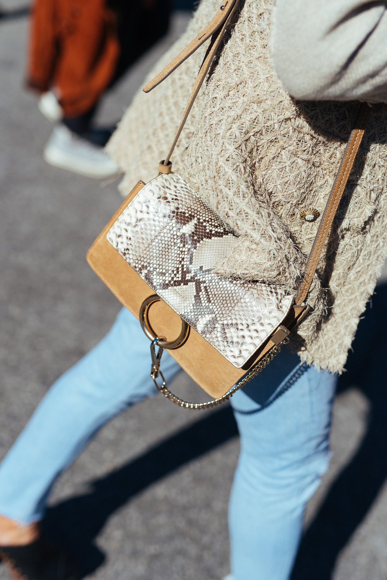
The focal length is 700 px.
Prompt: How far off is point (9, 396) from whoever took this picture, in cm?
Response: Close to 133.7 cm.

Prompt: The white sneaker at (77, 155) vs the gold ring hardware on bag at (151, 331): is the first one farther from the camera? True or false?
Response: True.

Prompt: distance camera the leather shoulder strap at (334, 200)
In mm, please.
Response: Maybe 716 mm.

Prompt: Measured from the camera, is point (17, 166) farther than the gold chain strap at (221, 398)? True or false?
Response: True.

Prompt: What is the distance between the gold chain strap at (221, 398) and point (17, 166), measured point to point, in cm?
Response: I'd say 143.3 cm.

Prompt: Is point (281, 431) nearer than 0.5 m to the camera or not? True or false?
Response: False.

